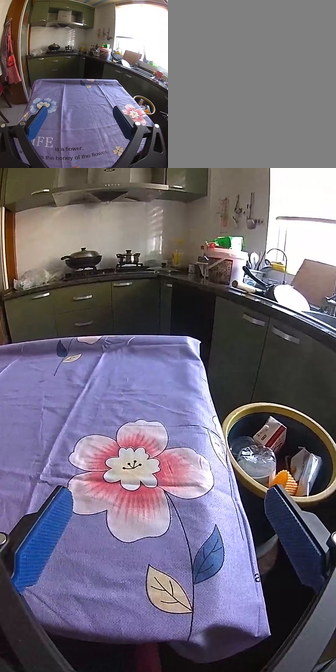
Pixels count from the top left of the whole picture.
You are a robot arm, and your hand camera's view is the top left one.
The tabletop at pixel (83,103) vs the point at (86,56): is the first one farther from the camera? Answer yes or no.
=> No.
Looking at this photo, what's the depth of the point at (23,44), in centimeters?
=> 102.2 centimeters.
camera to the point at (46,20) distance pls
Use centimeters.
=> 121.1 centimeters.
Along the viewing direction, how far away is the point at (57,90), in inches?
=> 18.4 inches.
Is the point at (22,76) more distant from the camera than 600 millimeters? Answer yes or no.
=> Yes.
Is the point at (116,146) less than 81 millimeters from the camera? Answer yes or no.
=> No.
